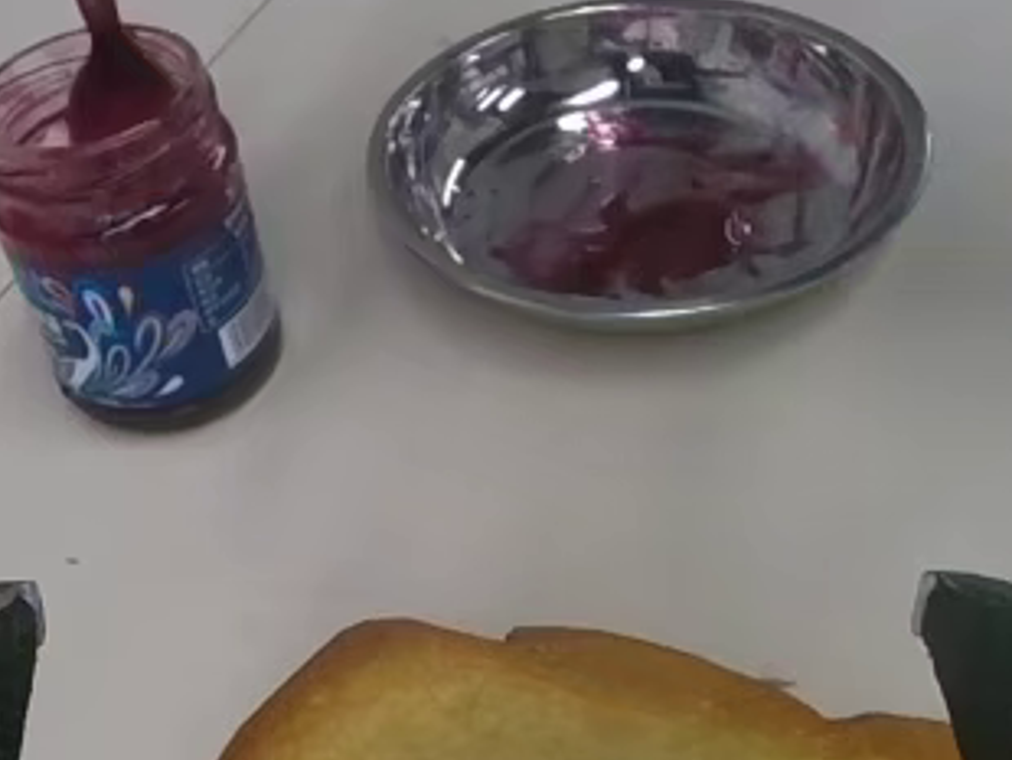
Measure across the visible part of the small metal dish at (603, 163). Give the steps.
True size ≈ 13.8 cm
Endpoints: (370, 163), (925, 163)
Size in the image = 925 - 370 = 555 px
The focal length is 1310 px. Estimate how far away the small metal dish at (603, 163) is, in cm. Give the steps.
Depth = focal length × true size / size in the image = 1310 × 13.8 / 555 = 32.6 cm
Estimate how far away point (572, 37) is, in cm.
36.7
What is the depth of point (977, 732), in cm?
9.6
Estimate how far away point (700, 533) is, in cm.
27.5
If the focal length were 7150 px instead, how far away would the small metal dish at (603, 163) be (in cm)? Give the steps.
Depth = focal length × true size / size in the image = 7150 × 13.8 / 555 = 177.8 cm
